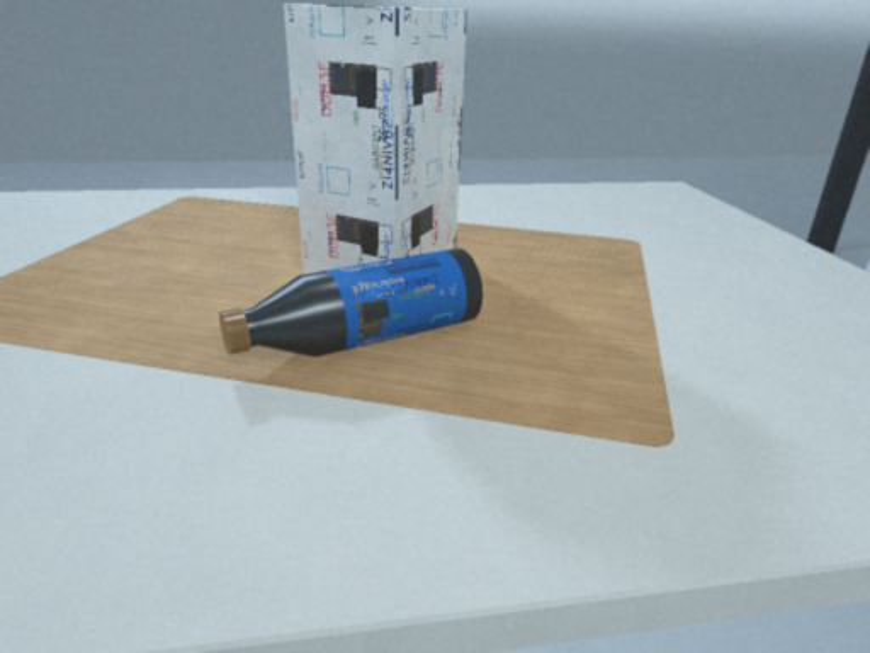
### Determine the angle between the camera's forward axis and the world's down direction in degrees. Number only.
63

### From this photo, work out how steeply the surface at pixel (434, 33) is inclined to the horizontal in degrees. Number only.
90

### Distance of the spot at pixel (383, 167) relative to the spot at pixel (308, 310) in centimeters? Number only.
14.4

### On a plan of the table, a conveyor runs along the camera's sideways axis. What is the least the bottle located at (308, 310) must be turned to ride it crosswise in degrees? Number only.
60

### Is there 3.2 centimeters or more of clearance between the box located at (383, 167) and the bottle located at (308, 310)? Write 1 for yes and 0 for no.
0

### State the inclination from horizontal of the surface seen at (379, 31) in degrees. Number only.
90

